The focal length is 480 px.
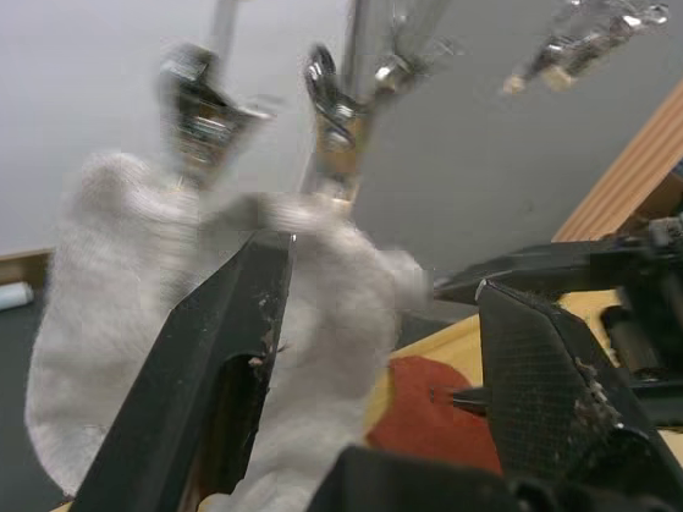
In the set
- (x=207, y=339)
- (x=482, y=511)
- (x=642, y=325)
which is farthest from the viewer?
(x=642, y=325)

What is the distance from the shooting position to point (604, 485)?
63 mm

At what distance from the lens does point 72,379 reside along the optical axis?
0.145 metres

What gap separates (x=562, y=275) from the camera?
171 mm

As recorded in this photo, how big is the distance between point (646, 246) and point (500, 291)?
0.344 ft

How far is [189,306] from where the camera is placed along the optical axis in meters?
0.074

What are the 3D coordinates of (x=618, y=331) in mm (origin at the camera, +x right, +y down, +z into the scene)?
(101, 28, 171)

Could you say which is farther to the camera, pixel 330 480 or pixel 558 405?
pixel 558 405

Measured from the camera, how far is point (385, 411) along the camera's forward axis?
317mm

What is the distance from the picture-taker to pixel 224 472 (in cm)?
6.6

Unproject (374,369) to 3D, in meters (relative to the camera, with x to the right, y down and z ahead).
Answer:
(0.011, 0.037, 0.159)

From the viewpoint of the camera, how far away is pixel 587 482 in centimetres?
6.2

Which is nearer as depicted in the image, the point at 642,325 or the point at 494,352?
the point at 494,352

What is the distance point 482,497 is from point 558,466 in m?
0.031

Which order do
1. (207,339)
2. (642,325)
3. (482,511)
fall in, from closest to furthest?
(482,511) → (207,339) → (642,325)

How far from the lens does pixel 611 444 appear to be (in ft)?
0.198

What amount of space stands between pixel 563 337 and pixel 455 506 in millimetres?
42

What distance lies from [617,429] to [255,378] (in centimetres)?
4.8

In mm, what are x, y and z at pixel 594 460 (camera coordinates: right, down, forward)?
(33, 27, 62)

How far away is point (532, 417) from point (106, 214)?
110mm

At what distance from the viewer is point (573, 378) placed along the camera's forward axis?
0.224 ft

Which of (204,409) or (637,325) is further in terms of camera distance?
(637,325)
